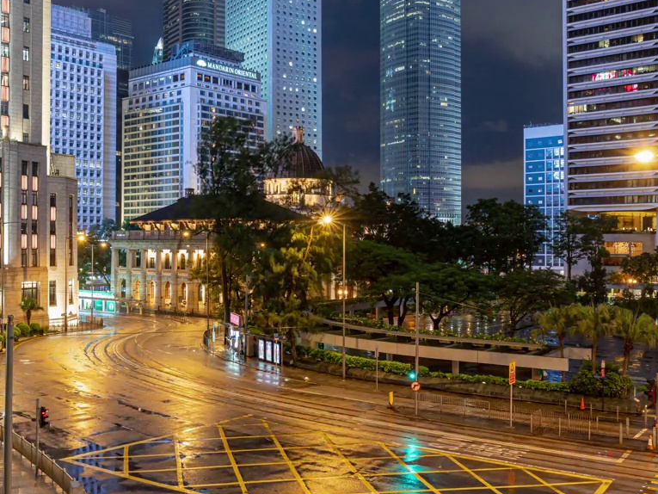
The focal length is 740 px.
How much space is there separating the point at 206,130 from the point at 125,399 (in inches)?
1291

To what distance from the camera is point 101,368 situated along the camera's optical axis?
52580mm

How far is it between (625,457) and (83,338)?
173ft

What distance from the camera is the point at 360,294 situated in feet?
222

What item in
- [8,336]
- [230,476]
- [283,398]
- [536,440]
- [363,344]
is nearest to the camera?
[8,336]

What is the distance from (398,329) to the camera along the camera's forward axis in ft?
174

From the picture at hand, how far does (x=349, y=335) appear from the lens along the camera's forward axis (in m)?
54.5

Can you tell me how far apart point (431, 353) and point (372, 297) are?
17.7 metres

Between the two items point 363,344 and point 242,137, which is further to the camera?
point 242,137

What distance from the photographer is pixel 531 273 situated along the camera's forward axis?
65911 mm

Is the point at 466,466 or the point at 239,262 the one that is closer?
the point at 466,466

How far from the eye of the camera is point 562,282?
64251 mm

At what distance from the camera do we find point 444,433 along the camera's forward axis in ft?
117

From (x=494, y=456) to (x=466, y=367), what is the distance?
23484 mm

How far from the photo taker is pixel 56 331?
7541 centimetres

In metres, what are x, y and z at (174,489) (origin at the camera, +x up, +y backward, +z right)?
(-8.62, -25.88, -5.52)

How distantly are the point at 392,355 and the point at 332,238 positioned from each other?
35.4ft

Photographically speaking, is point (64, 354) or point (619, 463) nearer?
point (619, 463)

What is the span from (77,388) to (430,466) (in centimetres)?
2490

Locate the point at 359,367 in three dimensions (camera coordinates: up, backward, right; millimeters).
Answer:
(-8276, -50696, 2073)

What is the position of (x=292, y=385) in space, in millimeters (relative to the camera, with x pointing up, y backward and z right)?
(-8996, -47918, -2442)

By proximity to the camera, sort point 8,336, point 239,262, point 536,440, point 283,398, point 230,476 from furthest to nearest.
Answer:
point 239,262
point 283,398
point 536,440
point 230,476
point 8,336

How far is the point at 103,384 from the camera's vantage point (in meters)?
46.6
